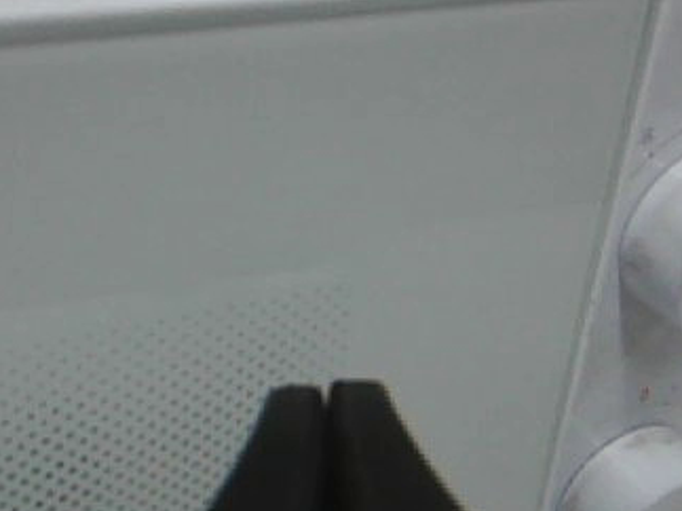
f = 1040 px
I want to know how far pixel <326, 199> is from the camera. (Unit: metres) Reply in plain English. I'd estimate 0.159 m.
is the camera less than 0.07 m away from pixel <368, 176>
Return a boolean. false
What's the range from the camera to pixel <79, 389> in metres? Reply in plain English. About 0.158 m.
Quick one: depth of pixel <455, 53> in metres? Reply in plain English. Looks like 0.156 m.
